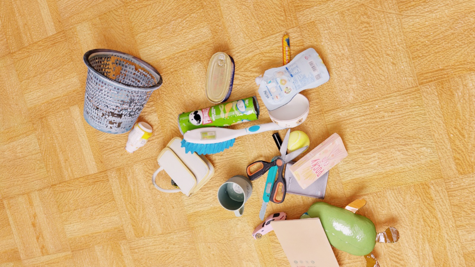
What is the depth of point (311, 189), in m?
0.959
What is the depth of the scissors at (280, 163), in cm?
96.2
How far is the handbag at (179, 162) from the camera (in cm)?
103.5
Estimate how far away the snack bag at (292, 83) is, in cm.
92.6
